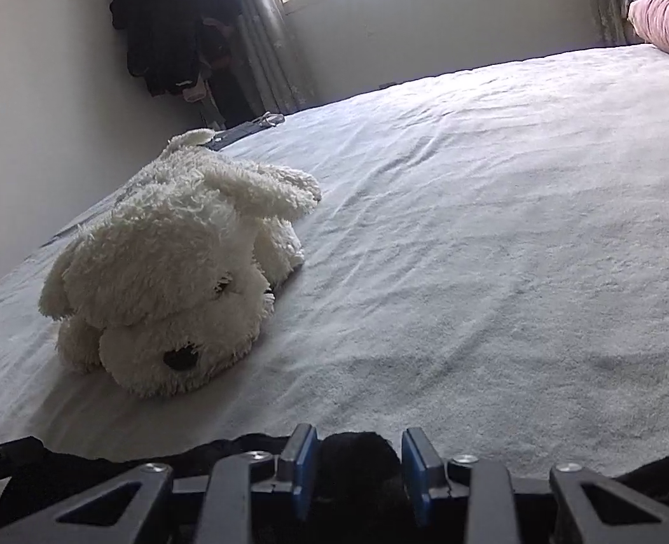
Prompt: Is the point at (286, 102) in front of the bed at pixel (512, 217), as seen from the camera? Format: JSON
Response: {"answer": false}

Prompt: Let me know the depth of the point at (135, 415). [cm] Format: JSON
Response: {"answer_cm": 25.6}

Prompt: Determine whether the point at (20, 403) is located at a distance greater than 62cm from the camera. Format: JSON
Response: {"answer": false}

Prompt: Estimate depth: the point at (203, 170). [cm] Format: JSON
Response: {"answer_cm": 27.5}

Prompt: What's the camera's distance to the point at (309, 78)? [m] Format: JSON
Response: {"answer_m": 2.257}

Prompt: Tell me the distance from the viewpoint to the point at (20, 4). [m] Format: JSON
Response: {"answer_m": 1.447}

